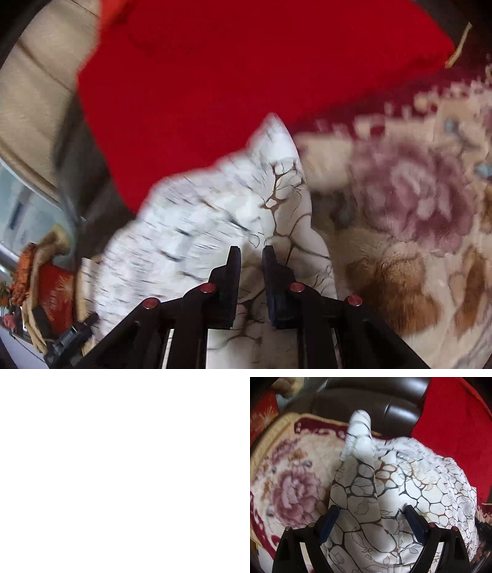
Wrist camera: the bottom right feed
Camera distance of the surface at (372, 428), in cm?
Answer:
about 29.9 cm
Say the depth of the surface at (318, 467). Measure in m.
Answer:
about 0.173 m
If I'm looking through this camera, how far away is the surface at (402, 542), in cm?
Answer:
about 9.6 cm
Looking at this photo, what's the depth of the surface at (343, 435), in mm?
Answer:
about 223 mm
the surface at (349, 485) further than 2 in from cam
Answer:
yep
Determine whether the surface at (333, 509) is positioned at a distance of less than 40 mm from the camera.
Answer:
nope
